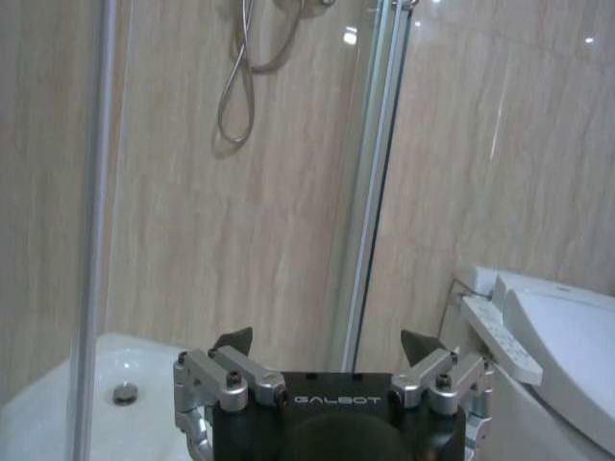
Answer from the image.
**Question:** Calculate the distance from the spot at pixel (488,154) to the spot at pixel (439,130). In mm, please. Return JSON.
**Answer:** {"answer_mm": 187}

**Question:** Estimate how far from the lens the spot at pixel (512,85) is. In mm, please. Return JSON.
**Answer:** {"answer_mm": 1078}

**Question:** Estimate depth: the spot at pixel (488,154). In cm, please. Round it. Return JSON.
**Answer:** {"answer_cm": 109}

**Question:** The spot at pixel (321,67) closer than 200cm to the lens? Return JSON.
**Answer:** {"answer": true}

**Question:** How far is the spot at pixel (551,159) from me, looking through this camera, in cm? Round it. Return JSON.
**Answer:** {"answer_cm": 110}

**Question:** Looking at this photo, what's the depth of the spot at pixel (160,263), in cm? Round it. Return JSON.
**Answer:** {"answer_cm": 106}

